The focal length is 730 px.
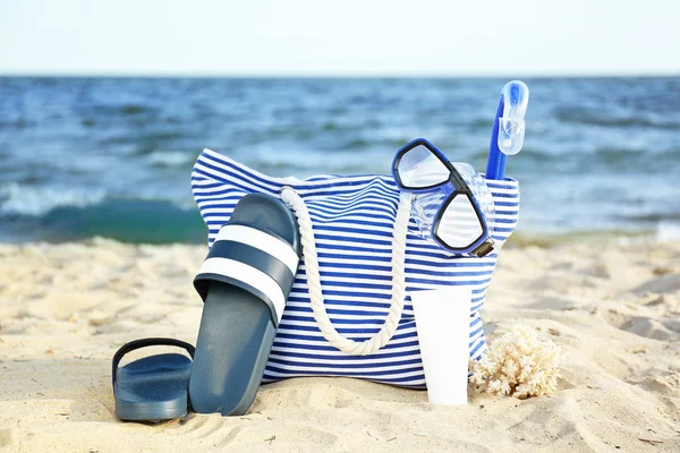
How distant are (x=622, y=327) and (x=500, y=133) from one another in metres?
1.54

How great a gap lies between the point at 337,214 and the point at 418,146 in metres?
0.42

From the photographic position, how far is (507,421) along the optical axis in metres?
2.22

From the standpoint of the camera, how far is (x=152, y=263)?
16.5 feet

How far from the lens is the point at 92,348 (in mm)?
3152

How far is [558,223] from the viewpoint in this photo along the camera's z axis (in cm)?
693

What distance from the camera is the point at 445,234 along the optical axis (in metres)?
2.37

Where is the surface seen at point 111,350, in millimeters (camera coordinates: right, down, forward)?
(-964, 524, 3098)

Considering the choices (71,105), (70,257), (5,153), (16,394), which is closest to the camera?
(16,394)

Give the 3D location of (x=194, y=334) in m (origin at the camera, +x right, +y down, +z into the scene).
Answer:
(-0.64, 0.48, 3.25)

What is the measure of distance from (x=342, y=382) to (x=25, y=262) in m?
3.45

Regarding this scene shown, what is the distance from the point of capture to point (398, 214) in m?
2.52

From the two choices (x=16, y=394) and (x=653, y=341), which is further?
(x=653, y=341)

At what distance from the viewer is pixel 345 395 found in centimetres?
246

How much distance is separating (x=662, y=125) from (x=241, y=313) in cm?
1220

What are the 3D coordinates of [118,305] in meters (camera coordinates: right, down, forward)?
(-1.18, 0.42, 3.89)

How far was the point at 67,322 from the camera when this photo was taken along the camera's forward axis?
3.63 m

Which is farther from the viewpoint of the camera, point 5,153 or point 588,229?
point 5,153

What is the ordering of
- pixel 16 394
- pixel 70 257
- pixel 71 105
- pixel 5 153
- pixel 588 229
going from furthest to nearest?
pixel 71 105 > pixel 5 153 > pixel 588 229 > pixel 70 257 > pixel 16 394

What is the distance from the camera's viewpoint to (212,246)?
2.55 metres

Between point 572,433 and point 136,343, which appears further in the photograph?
point 136,343

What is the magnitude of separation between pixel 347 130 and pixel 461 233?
10.2m

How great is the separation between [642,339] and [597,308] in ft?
1.50
